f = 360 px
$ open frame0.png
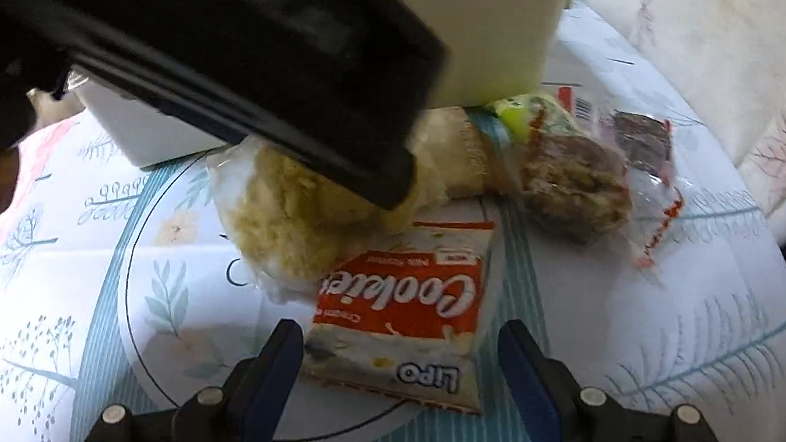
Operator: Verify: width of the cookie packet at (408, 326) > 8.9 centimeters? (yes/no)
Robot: No
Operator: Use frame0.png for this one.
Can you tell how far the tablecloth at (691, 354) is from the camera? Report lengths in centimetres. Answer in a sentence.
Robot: Looking through the camera, the tablecloth at (691, 354) is about 11.3 centimeters away.
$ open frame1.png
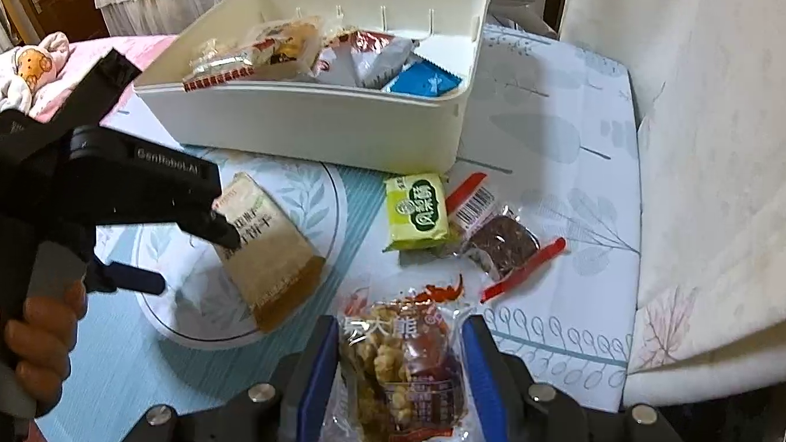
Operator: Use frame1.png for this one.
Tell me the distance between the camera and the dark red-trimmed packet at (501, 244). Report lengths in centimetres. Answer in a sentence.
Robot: The camera is separated from the dark red-trimmed packet at (501, 244) by 22.4 centimeters.
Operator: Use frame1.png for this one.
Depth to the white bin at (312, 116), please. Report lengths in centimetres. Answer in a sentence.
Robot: The white bin at (312, 116) sits 23.2 centimeters from the camera.
